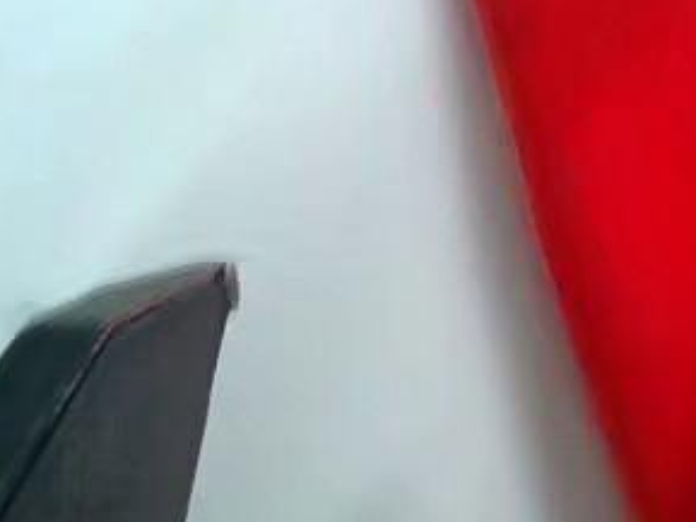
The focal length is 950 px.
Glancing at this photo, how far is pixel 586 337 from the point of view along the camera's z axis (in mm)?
148

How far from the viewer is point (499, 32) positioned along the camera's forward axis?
0.185 m

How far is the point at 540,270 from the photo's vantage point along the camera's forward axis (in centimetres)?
15.8

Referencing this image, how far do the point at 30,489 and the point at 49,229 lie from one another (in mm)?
95

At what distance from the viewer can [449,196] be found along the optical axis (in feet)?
0.548

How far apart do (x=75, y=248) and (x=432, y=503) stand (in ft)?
0.219

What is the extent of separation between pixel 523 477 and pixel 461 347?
23 millimetres

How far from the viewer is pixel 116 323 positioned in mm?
78

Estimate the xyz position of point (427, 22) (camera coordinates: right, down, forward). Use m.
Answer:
(0.016, -0.049, 0.193)

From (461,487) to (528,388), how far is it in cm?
2.0

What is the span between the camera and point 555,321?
152 mm

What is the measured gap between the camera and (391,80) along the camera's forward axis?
0.597ft

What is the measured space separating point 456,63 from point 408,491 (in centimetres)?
9.0

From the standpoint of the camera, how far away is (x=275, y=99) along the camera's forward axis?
0.577 feet

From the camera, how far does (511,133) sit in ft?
0.579

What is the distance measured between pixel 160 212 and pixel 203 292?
0.214 feet

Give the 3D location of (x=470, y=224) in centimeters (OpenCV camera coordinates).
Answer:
(2.1, -0.6, 16.3)

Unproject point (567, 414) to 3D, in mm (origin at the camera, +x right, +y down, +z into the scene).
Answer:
(34, 24, 143)
